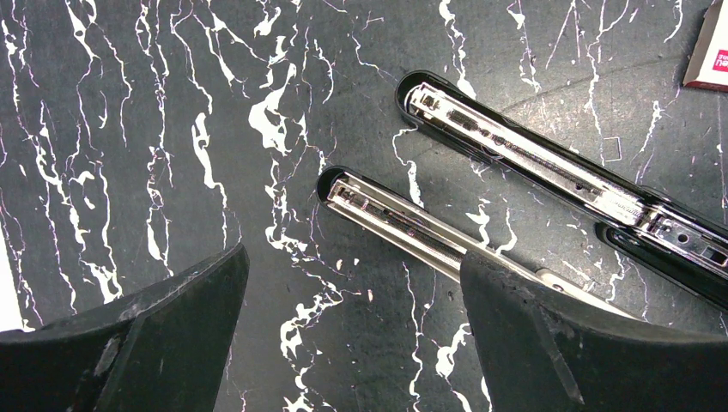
How far off is the spot at (623, 154) from whoever took this picture? Measure in cm. A rough figure will do. Use a full sentence.
The camera depth at the spot at (623, 154) is 20cm.
please estimate depth for the spot at (130, 68)
Measure in cm. A rough figure will do. Use a full sentence.
Looking through the camera, the spot at (130, 68) is about 27cm away.
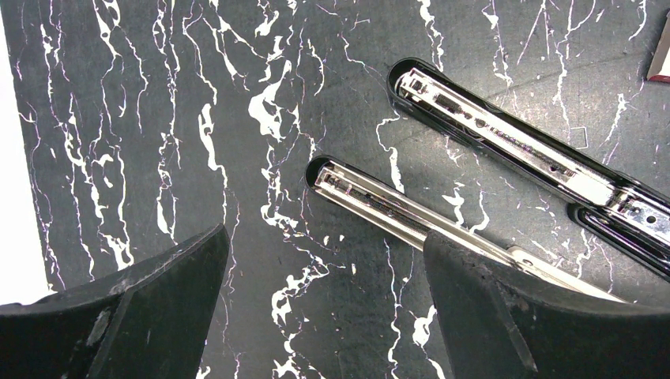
How far off is the spot at (85, 294) from whoever took this picture? Measure in cm. A rough figure will do. Use a full sentence.
The camera depth at the spot at (85, 294) is 8cm.
please estimate depth for the spot at (343, 290)
Measure in cm. A rough figure will do. Use a full sentence.
Looking through the camera, the spot at (343, 290) is about 25cm away.
